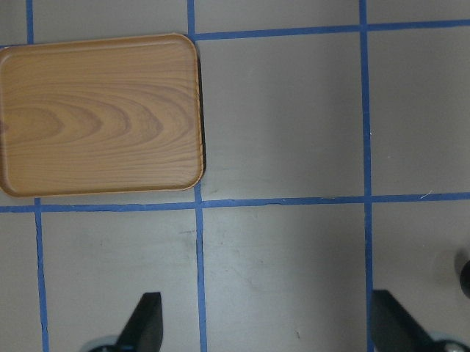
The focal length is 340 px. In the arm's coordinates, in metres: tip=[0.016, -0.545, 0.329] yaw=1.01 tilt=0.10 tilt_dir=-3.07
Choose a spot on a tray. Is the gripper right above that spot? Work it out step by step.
Tray: at (100, 115)
Where the gripper would land: (260, 211)
Offset right in the image ≈ -0.230 m
Offset up in the image ≈ 0.141 m
Image right, in the arm's axes = (cos(yaw), sin(yaw)) = (cos(1.01), sin(1.01)) = (0.532, 0.847)
Image up, in the arm's axes = (-sin(yaw), cos(yaw)) = (-0.847, 0.532)
Move = offset right × image right + offset up × image up = -0.230 × (0.532, 0.847) + 0.141 × (-0.847, 0.532) = (-0.242, -0.120) m
Target = tip + move = (0.016, -0.545) + (-0.242, -0.120) = (-0.226, -0.665) m
Length of the move = √((-0.242)² + (-0.120)²) = 0.270 m
Lined up (within 0.02 m)? 0.270 ≥ 0.02, so no
